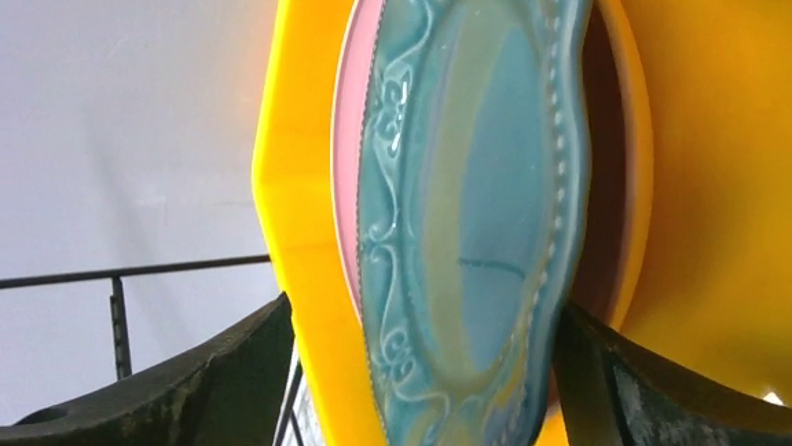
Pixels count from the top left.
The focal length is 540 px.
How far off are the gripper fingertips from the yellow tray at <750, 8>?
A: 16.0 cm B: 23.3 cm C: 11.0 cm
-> C: 11.0 cm
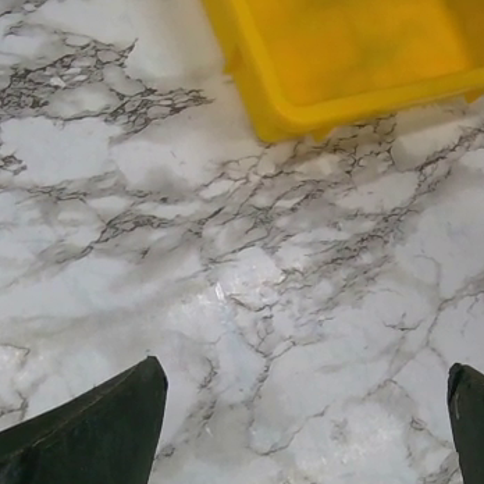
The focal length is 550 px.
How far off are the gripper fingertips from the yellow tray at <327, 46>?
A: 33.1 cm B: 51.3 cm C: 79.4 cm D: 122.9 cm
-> A: 33.1 cm
